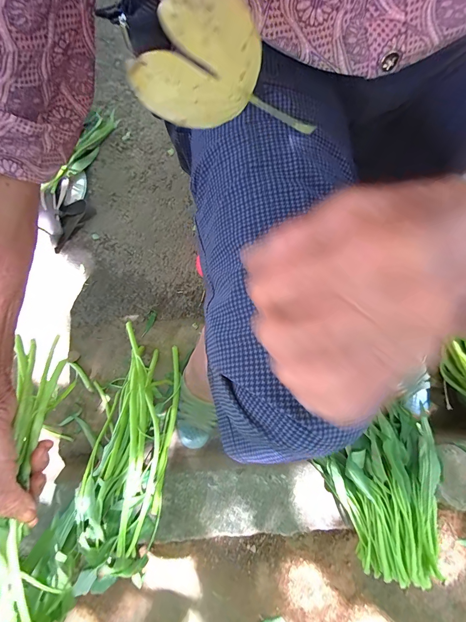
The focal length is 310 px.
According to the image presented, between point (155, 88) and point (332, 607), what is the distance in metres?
0.753

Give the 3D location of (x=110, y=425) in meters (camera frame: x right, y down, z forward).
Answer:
(-0.222, 0.208, 0.560)

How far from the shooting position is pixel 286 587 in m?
0.527

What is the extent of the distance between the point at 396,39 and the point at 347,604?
2.475 feet

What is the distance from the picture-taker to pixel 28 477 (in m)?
0.278

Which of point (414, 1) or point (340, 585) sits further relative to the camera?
point (340, 585)

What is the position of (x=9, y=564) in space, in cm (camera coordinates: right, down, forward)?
(-18.1, 20.5, 25.0)

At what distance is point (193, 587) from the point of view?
52.4 cm

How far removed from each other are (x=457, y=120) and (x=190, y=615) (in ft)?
2.501

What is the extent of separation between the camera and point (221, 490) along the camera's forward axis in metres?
0.460

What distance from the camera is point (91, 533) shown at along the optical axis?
0.435 m

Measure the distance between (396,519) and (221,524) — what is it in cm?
23.7

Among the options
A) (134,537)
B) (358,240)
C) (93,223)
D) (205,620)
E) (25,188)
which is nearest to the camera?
(358,240)

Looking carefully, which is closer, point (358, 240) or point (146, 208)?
point (358, 240)

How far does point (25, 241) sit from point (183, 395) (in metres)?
0.390

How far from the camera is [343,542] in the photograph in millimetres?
542

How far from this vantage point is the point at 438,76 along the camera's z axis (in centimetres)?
26.1

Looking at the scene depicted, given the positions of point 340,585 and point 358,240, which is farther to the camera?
point 340,585

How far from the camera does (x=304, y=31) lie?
0.649 ft

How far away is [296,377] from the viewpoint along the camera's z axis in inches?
5.24

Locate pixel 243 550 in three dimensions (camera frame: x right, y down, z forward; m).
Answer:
(0.018, 0.415, 0.537)

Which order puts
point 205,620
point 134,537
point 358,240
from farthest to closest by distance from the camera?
point 205,620
point 134,537
point 358,240

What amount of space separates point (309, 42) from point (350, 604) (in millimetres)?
760
